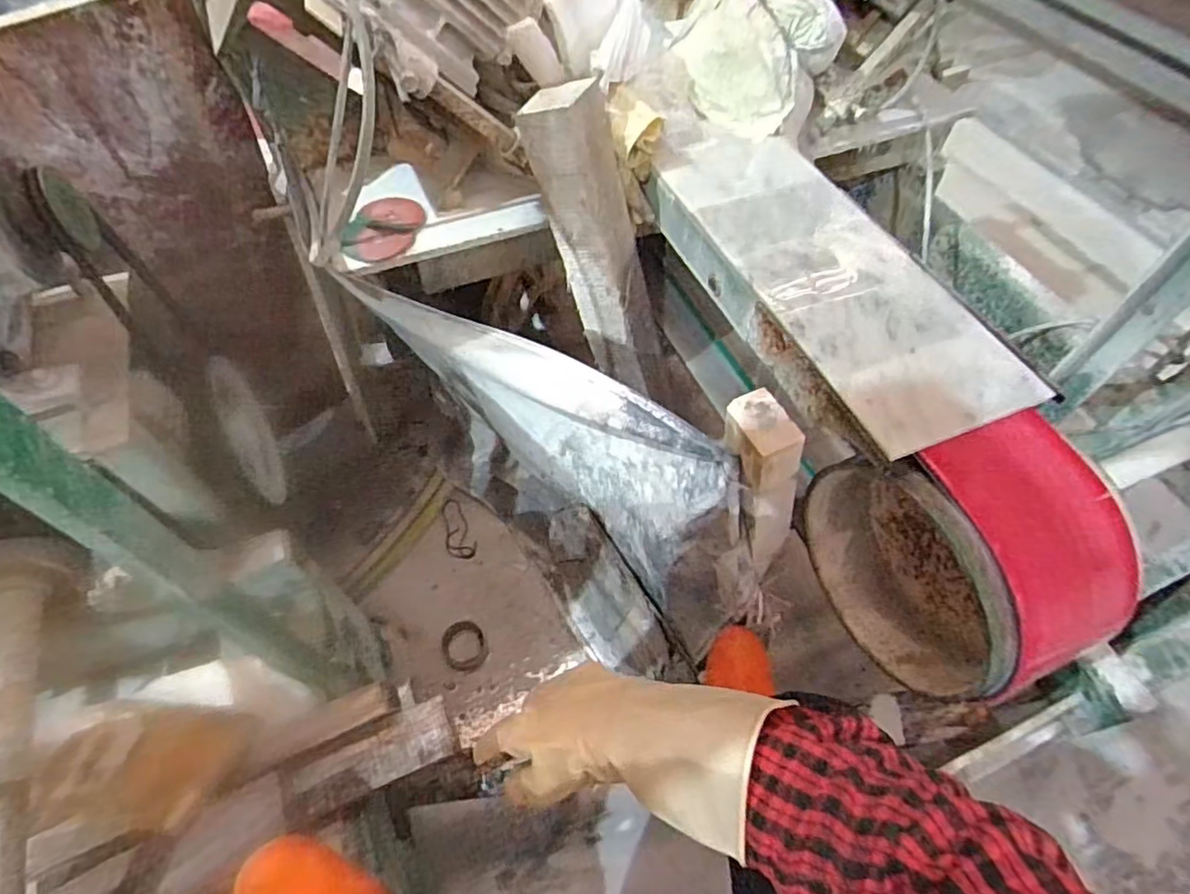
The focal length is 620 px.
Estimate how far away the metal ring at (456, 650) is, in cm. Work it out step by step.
Edge pixels: (464, 620), (464, 672)
True size ~ 10.3 cm
Size in pixels = 672 - 620 = 52 px
Depth = focal length * true size / size in pixels = 620 * 10.3 / 52 = 122.8 cm
